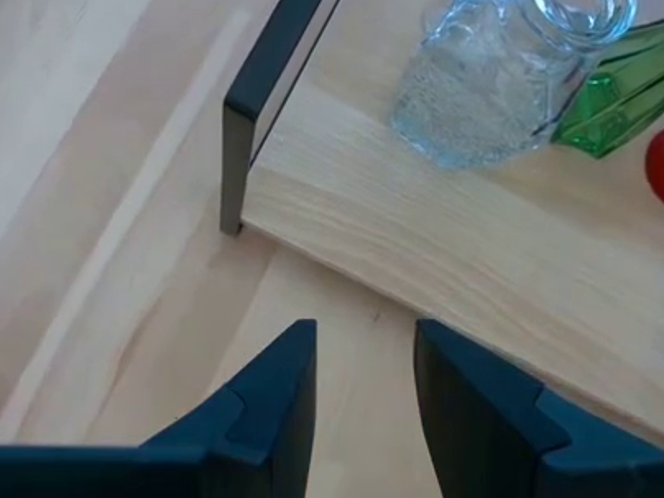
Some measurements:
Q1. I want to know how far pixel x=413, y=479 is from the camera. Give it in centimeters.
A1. around 32.0 cm

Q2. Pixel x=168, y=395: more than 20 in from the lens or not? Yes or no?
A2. no

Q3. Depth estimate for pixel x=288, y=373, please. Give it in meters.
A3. around 0.078 m

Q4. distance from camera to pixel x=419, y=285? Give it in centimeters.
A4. around 29.4 cm

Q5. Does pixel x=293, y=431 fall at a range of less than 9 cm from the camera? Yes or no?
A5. yes

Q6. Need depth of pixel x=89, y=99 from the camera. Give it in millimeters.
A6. around 311 mm

